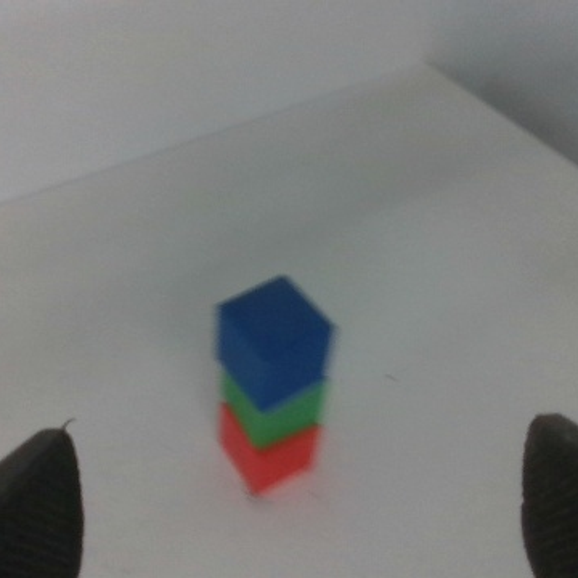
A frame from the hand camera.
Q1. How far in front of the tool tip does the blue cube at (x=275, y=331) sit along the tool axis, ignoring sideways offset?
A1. Around 26.5 centimetres to go.

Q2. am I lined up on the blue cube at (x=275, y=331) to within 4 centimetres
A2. nope

